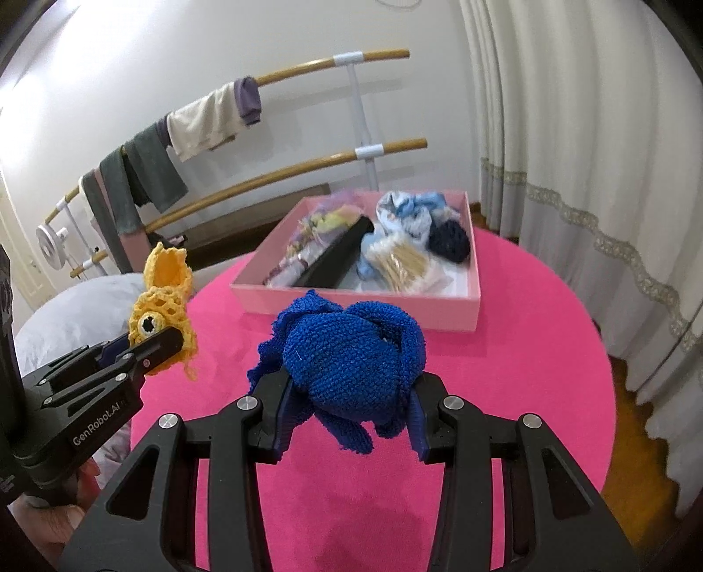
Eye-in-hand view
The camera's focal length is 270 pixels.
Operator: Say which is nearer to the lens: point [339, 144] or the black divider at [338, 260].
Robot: The black divider at [338, 260].
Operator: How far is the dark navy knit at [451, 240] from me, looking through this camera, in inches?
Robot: 13.1 inches.
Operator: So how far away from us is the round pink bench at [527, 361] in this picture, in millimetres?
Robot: 216 millimetres.
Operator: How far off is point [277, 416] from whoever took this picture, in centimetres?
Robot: 7.2 centimetres.
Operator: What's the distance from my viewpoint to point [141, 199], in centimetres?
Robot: 119.9 centimetres.
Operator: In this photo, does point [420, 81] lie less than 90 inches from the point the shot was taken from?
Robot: Yes.
